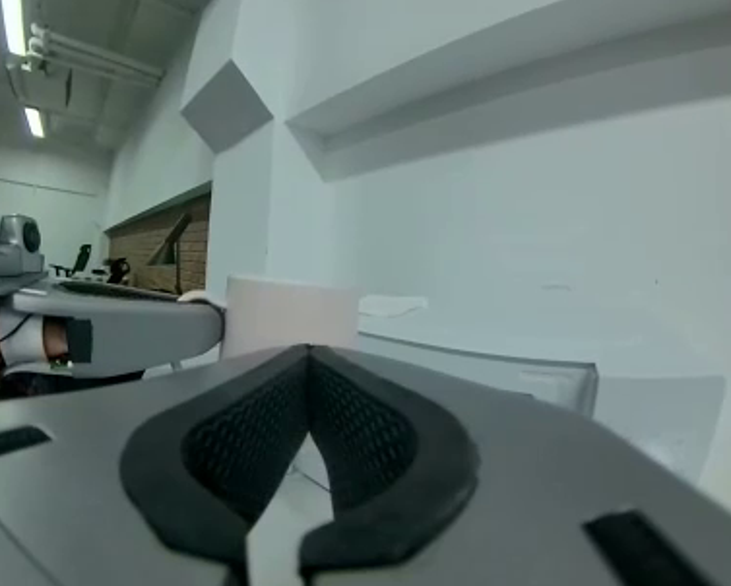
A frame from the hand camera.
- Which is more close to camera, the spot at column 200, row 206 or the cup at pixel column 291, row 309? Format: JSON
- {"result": "cup at pixel column 291, row 309"}
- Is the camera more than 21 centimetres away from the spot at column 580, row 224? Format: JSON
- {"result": true}
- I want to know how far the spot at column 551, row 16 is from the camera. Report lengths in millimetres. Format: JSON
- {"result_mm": 312}
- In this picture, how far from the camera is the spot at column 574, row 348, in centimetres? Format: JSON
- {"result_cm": 24.5}
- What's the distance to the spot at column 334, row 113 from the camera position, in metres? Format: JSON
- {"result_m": 0.661}
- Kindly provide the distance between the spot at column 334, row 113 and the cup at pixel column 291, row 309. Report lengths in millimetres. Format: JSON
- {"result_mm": 702}
